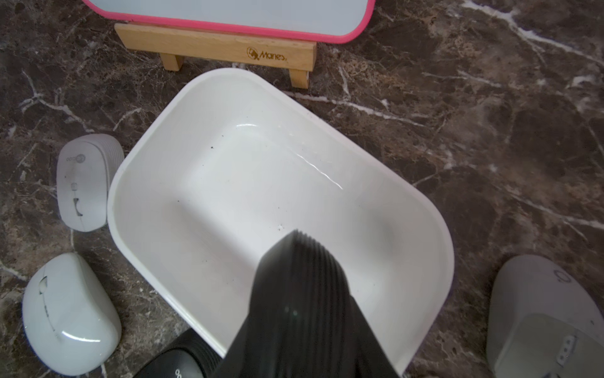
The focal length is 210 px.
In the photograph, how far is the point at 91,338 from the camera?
19.1 centimetres

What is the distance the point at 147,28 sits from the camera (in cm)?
19.9

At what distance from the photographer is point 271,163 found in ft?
0.750

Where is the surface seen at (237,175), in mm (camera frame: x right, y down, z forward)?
(-66, -14, 228)

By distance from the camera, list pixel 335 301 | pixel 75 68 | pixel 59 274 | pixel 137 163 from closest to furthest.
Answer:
pixel 335 301 < pixel 137 163 < pixel 59 274 < pixel 75 68

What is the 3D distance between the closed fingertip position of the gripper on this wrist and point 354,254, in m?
0.127

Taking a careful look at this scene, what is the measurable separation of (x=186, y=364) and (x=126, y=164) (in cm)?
16.0

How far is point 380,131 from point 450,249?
129 millimetres

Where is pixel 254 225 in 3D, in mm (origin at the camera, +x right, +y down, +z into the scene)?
(-47, 35, 219)

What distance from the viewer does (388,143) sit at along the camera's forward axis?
22.6cm

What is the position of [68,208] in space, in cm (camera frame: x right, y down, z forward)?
(-23.8, 1.8, 21.7)

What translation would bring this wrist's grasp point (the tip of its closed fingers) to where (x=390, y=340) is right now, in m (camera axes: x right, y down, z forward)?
(0.067, 0.052, 0.060)

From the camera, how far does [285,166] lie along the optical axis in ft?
0.746

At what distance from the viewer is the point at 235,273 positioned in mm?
206

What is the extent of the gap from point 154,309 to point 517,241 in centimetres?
36.4

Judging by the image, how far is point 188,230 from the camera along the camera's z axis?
210 millimetres

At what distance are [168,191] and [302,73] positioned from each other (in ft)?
0.580

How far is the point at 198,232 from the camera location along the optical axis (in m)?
0.213

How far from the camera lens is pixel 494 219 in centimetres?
20.7

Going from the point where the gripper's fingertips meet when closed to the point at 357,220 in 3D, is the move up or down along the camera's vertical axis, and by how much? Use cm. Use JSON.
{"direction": "up", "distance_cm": 2.2}

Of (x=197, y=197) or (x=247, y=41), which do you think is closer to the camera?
(x=247, y=41)

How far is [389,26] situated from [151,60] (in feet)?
0.962

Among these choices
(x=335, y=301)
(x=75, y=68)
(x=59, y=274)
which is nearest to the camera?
(x=335, y=301)

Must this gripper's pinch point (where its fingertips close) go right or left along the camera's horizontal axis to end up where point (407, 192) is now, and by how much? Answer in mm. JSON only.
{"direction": "right", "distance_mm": 78}

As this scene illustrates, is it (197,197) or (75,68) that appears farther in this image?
(75,68)

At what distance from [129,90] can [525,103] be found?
45.1 centimetres
